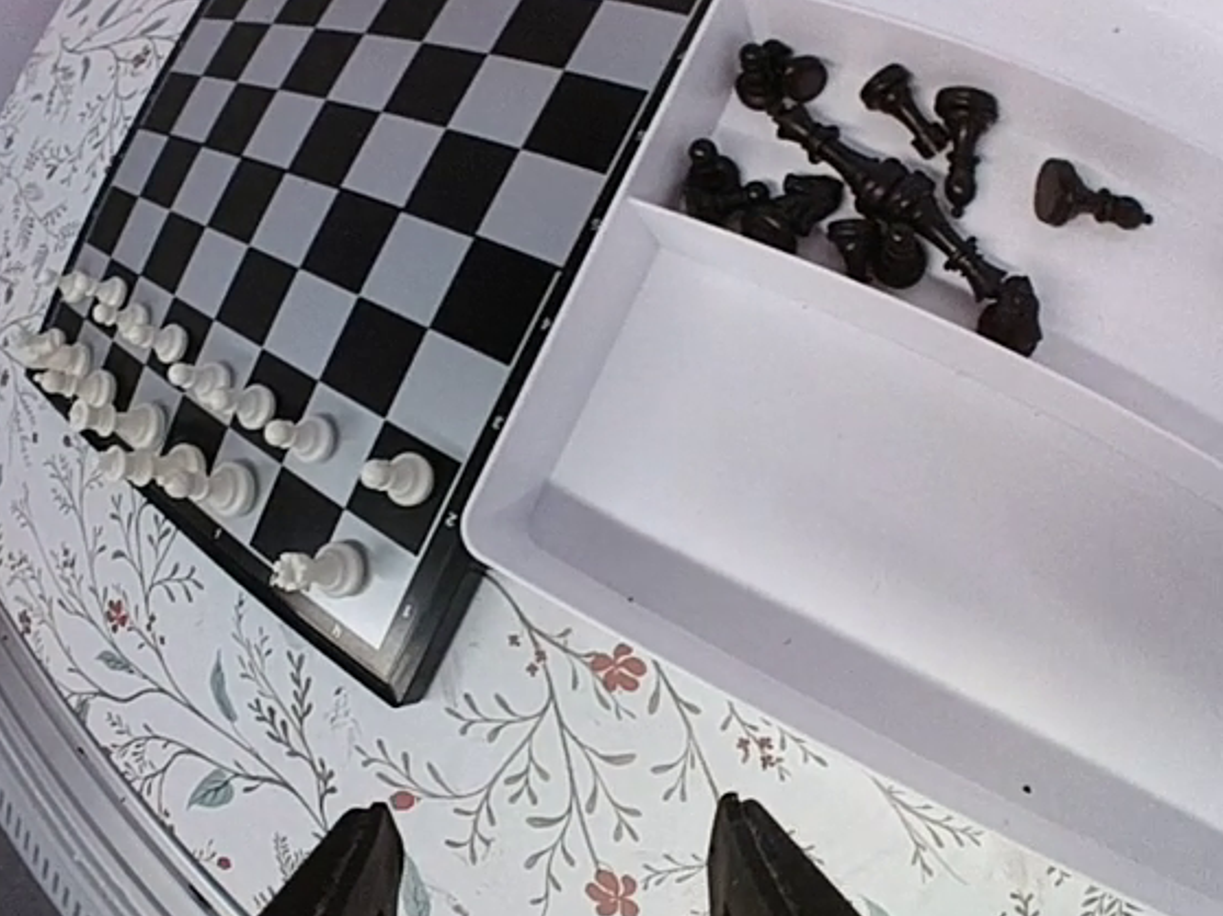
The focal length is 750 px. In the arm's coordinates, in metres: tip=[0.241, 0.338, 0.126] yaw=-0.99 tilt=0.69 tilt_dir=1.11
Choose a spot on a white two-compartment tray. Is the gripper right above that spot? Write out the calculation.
White two-compartment tray: at (943, 548)
Where the gripper would land: (710, 696)
Gap right in the image ≈ 0.067 m
Gap up in the image ≈ 0.038 m
Image right, in the arm's axes = (cos(yaw), sin(yaw)) = (cos(-0.99), sin(-0.99)) = (0.549, -0.836)
Image up, in the arm's axes = (-sin(yaw), cos(yaw)) = (0.836, 0.549)
Move = gap right × image right + gap up × image up = 0.067 × (0.549, -0.836) + 0.038 × (0.836, 0.549) = (0.069, -0.035) m
New position = tip + move = (0.241, 0.338) + (0.069, -0.035) = (0.310, 0.303) m
Length of the move = √(0.069² + (-0.035)²) = 0.077 m
Lined up (within 0.02 m)? 0.077 ≥ 0.02, so no
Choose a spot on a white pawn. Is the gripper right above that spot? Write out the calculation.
White pawn: at (408, 478)
Where the gripper would land: (710, 696)
Gap right in the image ≈ -0.081 m
Gap up in the image ≈ 0.065 m
Image right, in the arm's axes = (cos(yaw), sin(yaw)) = (cos(-0.99), sin(-0.99)) = (0.549, -0.836)
Image up, in the arm's axes = (-sin(yaw), cos(yaw)) = (0.836, 0.549)
Move = gap right × image right + gap up × image up = -0.081 × (0.549, -0.836) + 0.065 × (0.836, 0.549) = (0.010, 0.103) m
New position = tip + move = (0.241, 0.338) + (0.010, 0.103) = (0.251, 0.441) m
Length of the move = √(0.010² + 0.103²) = 0.103 m
Lined up (within 0.02 m)? 0.103 ≥ 0.02, so no
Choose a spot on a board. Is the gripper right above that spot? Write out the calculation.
Board: at (378, 150)
Where the gripper would land: (710, 696)
Gap right in the image ≈ -0.100 m
Gap up in the image ≈ 0.183 m
Image right, in the arm's axes = (cos(yaw), sin(yaw)) = (cos(-0.99), sin(-0.99)) = (0.549, -0.836)
Image up, in the arm's axes = (-sin(yaw), cos(yaw)) = (0.836, 0.549)
Move = gap right × image right + gap up × image up = -0.100 × (0.549, -0.836) + 0.183 × (0.836, 0.549) = (0.098, 0.184) m
New position = tip + move = (0.241, 0.338) + (0.098, 0.184) = (0.339, 0.522) m
Length of the move = √(0.098² + 0.184²) = 0.208 m
Lined up (within 0.02 m)? 0.208 ≥ 0.02, so no
